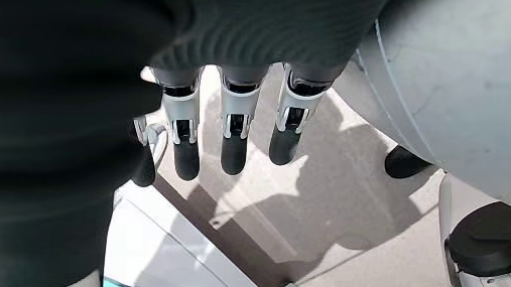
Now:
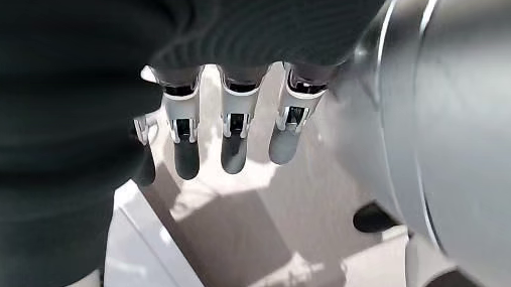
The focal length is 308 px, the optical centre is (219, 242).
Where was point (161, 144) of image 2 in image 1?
hidden
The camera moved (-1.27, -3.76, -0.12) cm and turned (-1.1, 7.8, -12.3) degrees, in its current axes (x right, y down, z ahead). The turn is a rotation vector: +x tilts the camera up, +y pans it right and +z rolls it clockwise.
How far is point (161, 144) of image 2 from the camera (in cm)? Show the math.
Match in image 1: hidden, so can't triangulate
Estimated depth ≈ 76.3 cm
